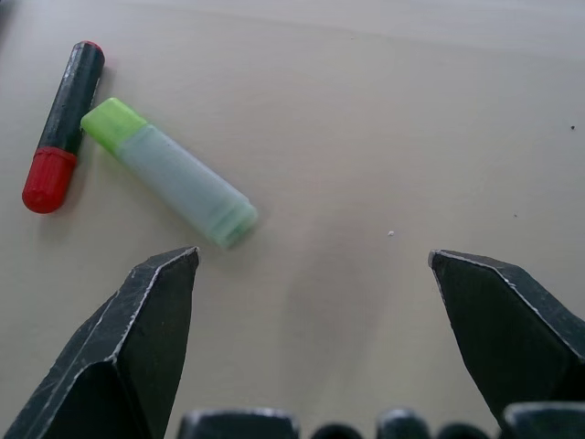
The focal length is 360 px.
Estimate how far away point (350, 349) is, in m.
0.128
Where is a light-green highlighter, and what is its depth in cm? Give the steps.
Pixel: (212, 206)
Endpoints: (153, 190), (184, 150)
Size in pixels = sqrt((184 - 153)^2 + (190 - 150)^2) = 51 px
Physical size ≈ 2.3 cm
Distance = focal length * physical size / size in pixels = 360 * 2.3 / 51 = 16.2 cm
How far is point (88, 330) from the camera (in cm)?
6.1
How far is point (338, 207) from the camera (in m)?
0.158
